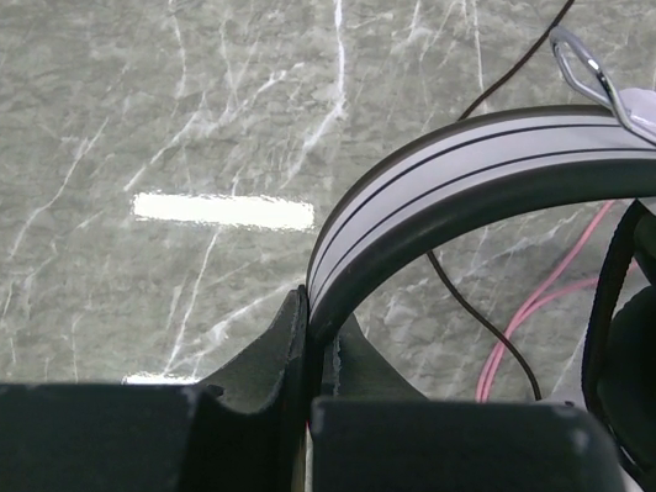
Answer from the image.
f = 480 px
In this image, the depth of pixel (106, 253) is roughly 0.377m.
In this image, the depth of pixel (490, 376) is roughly 0.365m.
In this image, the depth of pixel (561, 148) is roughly 0.094m.
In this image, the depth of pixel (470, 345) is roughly 0.371m.
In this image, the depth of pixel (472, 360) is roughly 0.370m.
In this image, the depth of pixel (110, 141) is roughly 0.378m.
